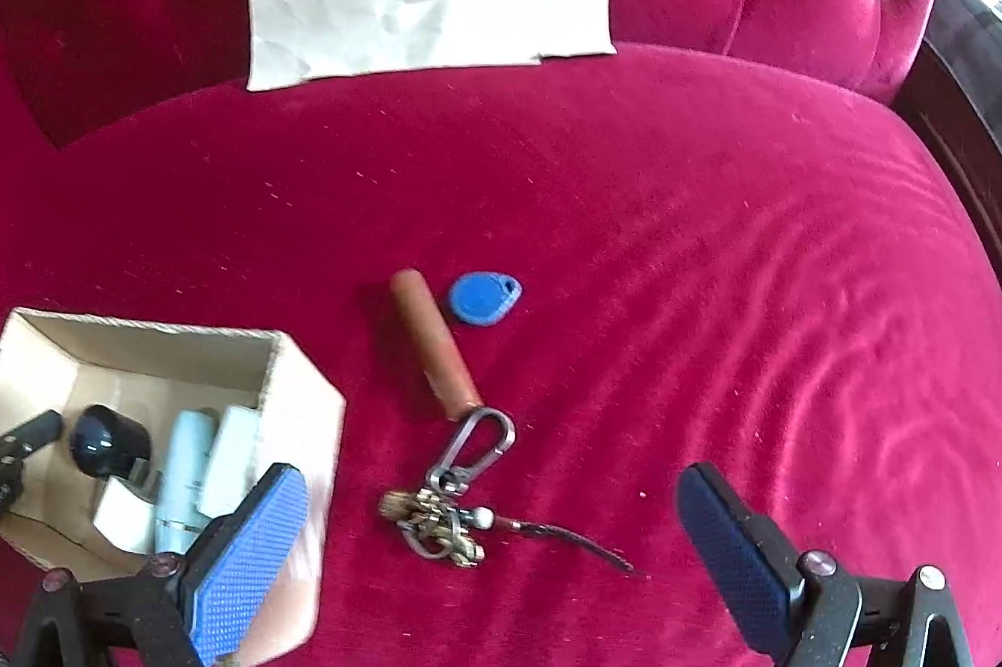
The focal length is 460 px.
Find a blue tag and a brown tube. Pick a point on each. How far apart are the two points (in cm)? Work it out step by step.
Blue tag: pixel (480, 297), depth ≈ 22.0 cm
Brown tube: pixel (443, 364), depth ≈ 19.7 cm
Difference across the image ≈ 3.5 cm
Depth difference = 22.0 - 19.7 = 2.3 cm
Straight-line distance = √(difference across the image² + depth difference²) = √(3.5² + 2.3²) = 4.2 cm
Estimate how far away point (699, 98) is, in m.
0.294
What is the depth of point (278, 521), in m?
0.090
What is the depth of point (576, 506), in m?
0.184
